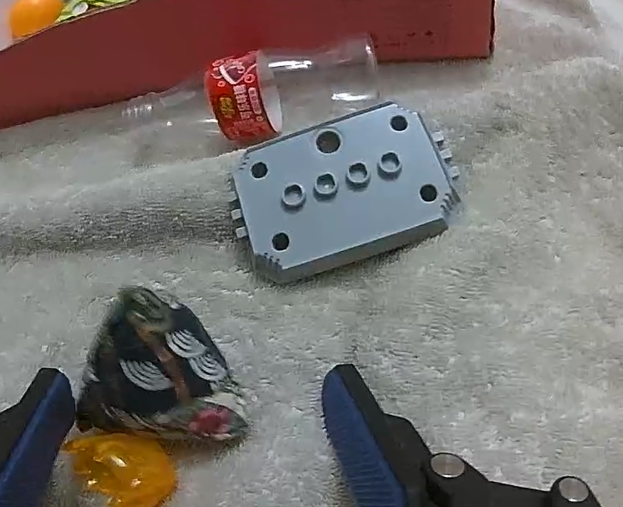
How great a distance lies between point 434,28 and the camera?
0.166m

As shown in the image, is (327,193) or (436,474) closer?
(436,474)

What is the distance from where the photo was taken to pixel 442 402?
11.4 centimetres

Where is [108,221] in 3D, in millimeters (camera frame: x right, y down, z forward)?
(-72, -12, 154)

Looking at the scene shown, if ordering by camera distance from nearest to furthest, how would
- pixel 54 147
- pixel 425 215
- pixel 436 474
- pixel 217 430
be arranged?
pixel 436 474, pixel 217 430, pixel 425 215, pixel 54 147

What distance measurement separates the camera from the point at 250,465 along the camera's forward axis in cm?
11.2

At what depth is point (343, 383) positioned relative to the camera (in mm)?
105

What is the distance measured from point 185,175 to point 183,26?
2.57 inches

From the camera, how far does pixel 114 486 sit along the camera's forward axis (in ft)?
0.339

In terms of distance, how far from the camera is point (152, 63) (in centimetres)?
18.0

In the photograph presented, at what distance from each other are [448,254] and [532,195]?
1.43 inches

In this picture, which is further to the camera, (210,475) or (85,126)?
(85,126)

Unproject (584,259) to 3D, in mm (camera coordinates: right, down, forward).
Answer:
(86, 2, 127)

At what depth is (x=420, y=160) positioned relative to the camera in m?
0.133

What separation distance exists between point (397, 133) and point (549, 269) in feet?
0.202

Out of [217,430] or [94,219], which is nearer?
[217,430]

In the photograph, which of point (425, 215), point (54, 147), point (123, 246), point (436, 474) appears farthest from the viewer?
point (54, 147)

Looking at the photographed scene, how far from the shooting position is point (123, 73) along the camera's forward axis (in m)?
0.184

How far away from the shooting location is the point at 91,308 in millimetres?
144

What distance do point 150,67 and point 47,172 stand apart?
0.224 ft

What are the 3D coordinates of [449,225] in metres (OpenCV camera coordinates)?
(0.041, -0.008, 0.133)

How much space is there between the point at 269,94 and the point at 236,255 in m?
0.056

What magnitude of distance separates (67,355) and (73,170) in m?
0.088
